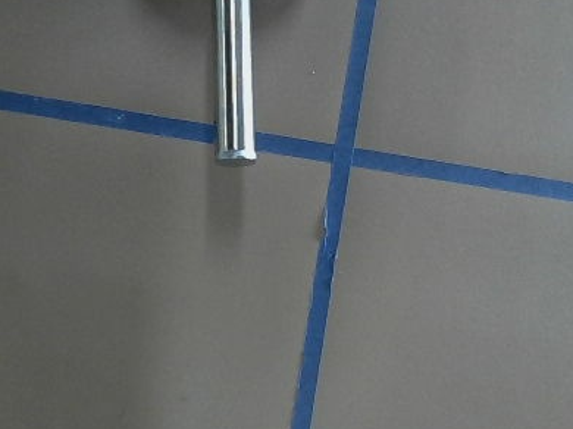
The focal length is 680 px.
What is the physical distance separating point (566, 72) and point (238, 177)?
0.623ft

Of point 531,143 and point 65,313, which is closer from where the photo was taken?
point 65,313

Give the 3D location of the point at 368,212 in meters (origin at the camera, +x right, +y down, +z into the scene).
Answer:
(0.044, -0.001, 0.365)

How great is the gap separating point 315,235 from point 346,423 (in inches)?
3.99

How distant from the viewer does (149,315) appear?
0.354 metres

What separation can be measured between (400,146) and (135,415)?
199 millimetres

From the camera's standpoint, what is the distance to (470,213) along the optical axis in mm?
370

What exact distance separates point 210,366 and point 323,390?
61 millimetres

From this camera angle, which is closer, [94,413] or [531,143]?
[94,413]

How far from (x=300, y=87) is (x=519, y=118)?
12.1cm

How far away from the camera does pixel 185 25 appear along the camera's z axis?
358mm

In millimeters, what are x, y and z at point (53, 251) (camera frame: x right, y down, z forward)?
(-120, 19, 350)

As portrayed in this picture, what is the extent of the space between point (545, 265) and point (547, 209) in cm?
3.1

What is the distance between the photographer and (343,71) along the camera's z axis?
1.197 ft

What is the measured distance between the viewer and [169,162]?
0.356 m

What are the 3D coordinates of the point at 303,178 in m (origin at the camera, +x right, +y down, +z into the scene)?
(0.009, -0.019, 0.362)

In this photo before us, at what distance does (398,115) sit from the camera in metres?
0.367

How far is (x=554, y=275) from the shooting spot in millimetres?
373

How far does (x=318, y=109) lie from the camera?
14.30 inches

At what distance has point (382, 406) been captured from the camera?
0.364 m
